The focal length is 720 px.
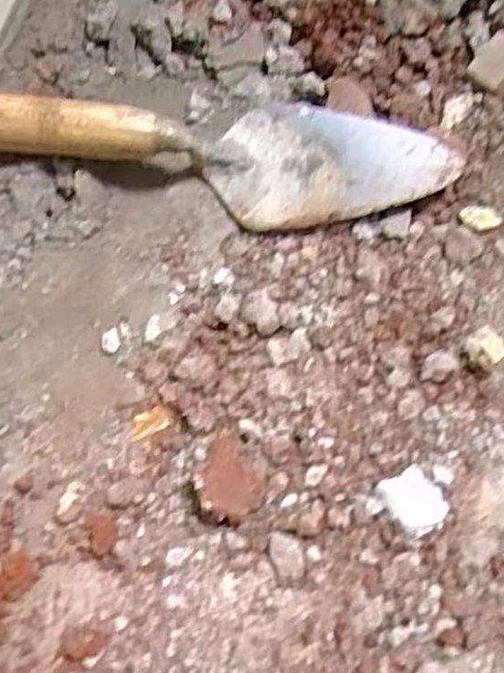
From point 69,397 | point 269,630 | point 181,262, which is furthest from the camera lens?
point 181,262

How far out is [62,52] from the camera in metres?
0.500

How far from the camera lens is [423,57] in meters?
0.497

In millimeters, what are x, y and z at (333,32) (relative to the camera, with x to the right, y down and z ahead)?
(58, -217, 497)

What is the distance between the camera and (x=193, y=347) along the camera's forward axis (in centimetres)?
44.8

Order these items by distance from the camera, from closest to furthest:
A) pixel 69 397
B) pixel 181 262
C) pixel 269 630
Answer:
1. pixel 269 630
2. pixel 69 397
3. pixel 181 262

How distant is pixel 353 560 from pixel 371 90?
312 mm

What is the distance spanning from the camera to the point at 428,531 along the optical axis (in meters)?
0.389

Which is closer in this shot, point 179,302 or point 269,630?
point 269,630

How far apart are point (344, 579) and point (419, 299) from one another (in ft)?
0.563

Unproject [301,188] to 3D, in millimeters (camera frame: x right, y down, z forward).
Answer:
(33, -98, 467)

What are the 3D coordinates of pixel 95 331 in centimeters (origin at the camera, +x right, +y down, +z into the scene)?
(-9.5, -0.4, 44.5)

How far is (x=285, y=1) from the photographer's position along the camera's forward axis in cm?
51.2

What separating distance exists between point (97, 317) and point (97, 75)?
0.176 metres

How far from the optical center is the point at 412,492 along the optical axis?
15.64 inches

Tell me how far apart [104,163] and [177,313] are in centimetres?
10.6

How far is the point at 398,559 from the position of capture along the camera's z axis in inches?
15.23

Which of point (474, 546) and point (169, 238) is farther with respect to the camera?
point (169, 238)

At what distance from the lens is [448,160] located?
0.450 meters

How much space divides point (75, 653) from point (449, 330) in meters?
0.273

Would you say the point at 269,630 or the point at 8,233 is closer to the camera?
the point at 269,630

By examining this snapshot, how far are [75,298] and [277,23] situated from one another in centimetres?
24.8

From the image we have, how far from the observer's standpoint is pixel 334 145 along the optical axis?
0.469 metres
